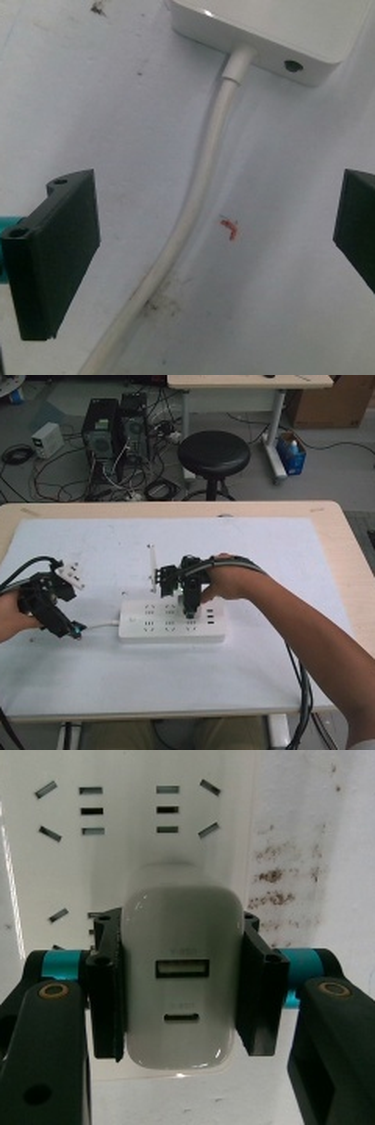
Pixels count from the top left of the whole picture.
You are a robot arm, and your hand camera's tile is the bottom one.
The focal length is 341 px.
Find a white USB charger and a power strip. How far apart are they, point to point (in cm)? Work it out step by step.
White USB charger: pixel (181, 985), depth ≈ 9.2 cm
Power strip: pixel (127, 814), depth ≈ 11.3 cm
Difference across the image ≈ 5.6 cm
Depth difference = 11.3 - 9.2 = 2.1 cm
Straight-line distance = √(difference across the image² + depth difference²) = √(5.6² + 2.1²) = 6.0 cm
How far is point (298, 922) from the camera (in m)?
0.16
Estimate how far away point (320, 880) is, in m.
0.16
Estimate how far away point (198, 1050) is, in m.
0.10
